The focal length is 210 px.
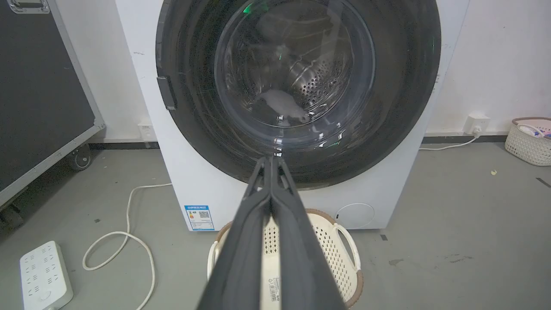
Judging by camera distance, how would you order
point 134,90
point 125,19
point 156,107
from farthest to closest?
point 134,90, point 156,107, point 125,19

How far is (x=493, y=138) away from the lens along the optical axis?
3.506ft

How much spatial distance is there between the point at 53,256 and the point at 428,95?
1.055 metres

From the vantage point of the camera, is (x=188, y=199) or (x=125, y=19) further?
(x=188, y=199)

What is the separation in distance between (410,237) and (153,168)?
1.083 metres

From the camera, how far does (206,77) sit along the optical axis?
40.4cm

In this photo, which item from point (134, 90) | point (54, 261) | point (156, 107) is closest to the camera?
point (156, 107)

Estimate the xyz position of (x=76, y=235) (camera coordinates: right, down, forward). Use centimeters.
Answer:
(-67.8, 29.0, 68.7)

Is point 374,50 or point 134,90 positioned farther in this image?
point 134,90

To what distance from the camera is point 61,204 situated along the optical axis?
32.01 inches

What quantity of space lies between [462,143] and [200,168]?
4.315 ft

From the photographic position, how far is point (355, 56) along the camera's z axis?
0.410 meters

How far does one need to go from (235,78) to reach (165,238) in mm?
563

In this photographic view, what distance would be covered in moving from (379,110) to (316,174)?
18.2 centimetres

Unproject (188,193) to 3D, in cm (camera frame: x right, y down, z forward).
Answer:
(-23.2, 11.7, 56.6)

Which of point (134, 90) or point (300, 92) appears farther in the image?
point (134, 90)

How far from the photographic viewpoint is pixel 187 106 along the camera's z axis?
0.409 m

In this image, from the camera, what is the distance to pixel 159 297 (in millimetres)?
521

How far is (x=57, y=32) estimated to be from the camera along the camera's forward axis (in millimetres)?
797

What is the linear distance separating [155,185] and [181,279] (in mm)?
466

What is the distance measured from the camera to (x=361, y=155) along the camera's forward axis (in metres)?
0.439

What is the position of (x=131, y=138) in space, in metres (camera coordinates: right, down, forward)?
(-0.772, -0.066, 1.124)

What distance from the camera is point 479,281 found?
0.522 m
